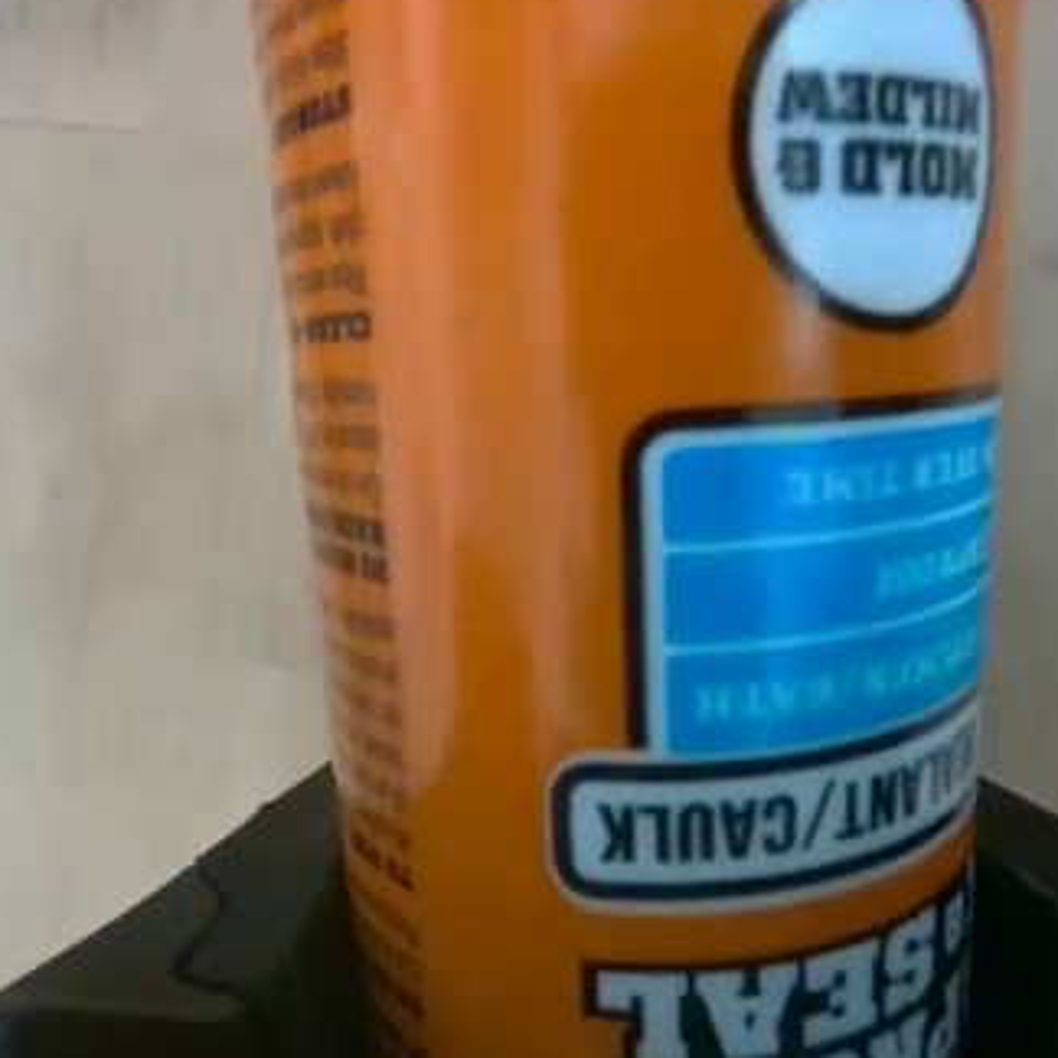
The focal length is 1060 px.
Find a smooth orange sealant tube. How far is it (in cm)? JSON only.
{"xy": [641, 204], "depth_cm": 5.2}
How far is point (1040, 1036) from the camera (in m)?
0.069
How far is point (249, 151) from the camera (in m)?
0.106
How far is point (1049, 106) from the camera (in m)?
0.091
